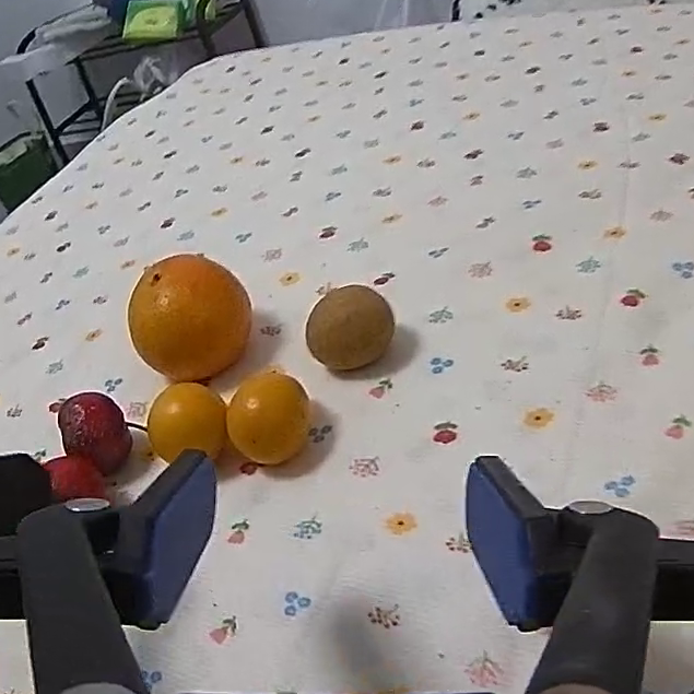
If you flipped this picture across its horizontal axis, on which side of the large orange seen at (190,315) would the brown round fruit seen at (348,334) be: left or right?
(a) right (b) left
Answer: (a)
Looking at this photo, which side of the brown round fruit seen at (348,334) holds the large orange seen at (190,315), left or right?
(a) right (b) left
Answer: (b)
